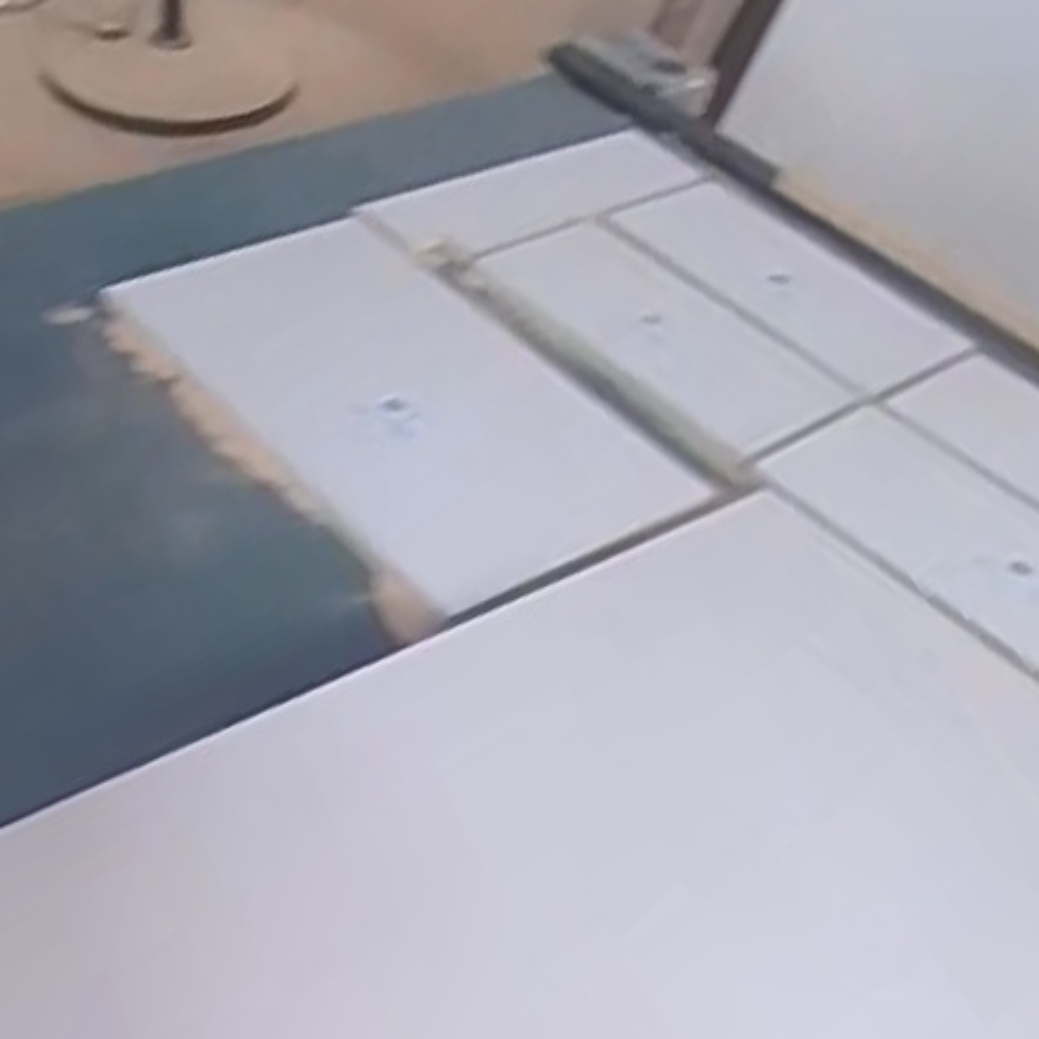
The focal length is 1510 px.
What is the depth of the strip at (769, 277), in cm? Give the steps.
Edges: (649, 200), (925, 371)
Physical size ≈ 29.2 cm
Size in the image = √((925 − 649)² + (371 − 200)²) = 325 px
Distance = focal length × physical size ÷ size in the image = 1510 × 29.2 ÷ 325 = 135.7 cm
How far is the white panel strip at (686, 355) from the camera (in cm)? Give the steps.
Edges: (532, 239), (803, 429)
Physical size ≈ 28.2 cm
Size in the image = √((803 − 532)² + (429 − 239)²) = 331 px
Distance = focal length × physical size ÷ size in the image = 1510 × 28.2 ÷ 331 = 128.6 cm
